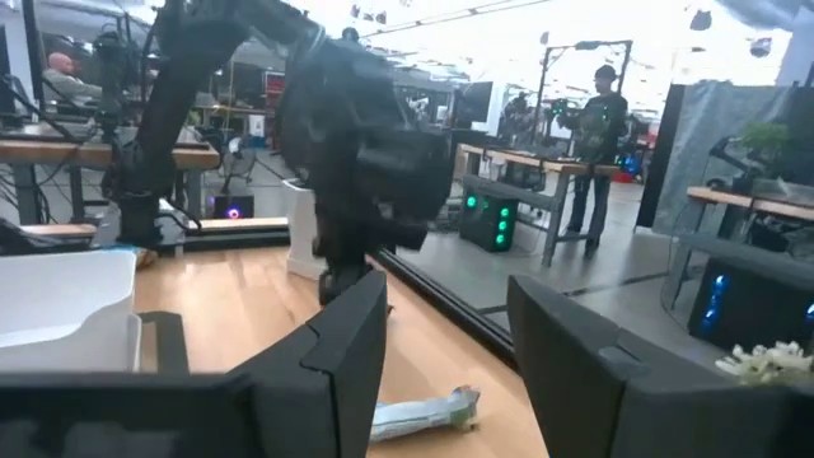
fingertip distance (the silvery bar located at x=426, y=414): 26.7 centimetres
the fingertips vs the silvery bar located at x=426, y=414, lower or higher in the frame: higher
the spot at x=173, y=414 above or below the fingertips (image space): below
